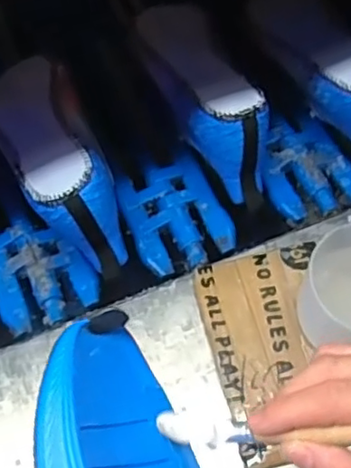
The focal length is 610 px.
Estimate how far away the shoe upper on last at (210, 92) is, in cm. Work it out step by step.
Opposite edges: (136, 19), (261, 192)
Real size ≈ 20.6 cm
Size in pixels = √((261 - 136)² + (192 - 19)²) = 213 px
Distance from the camera = focal length × real size / size in pixels = 610 × 20.6 / 213 = 59.0 cm
